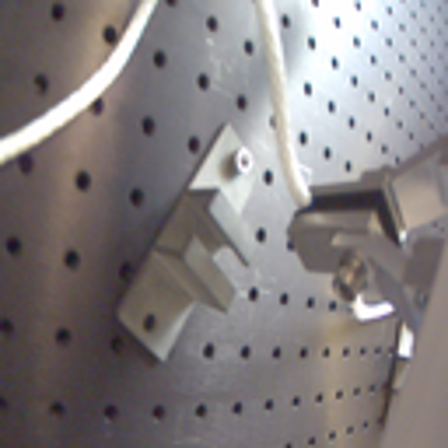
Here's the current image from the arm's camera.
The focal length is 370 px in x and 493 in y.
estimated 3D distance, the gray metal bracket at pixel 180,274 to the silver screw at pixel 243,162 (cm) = 5.7
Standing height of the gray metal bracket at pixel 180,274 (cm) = 2.9
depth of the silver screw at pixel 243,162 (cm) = 18.9
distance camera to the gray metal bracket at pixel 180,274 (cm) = 16.1
